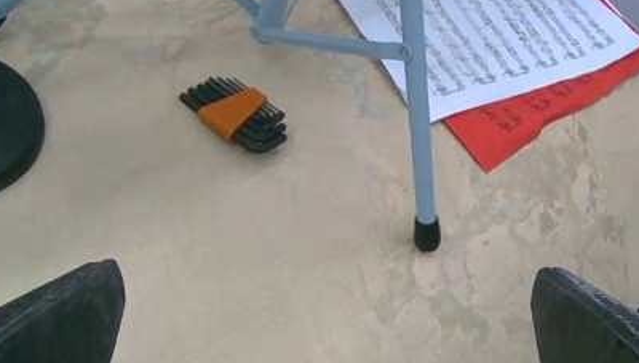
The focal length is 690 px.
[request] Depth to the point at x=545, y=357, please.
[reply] ~14 centimetres
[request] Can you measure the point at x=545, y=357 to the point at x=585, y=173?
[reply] ~49 centimetres
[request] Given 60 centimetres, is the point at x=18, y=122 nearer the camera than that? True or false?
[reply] True
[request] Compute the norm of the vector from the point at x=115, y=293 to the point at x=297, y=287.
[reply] ~32 centimetres
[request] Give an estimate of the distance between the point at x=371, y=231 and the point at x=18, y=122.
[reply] ~25 centimetres
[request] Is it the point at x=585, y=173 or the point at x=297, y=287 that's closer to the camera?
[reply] The point at x=297, y=287
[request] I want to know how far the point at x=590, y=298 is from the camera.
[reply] ~12 centimetres
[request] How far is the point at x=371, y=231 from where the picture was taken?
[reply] ~50 centimetres
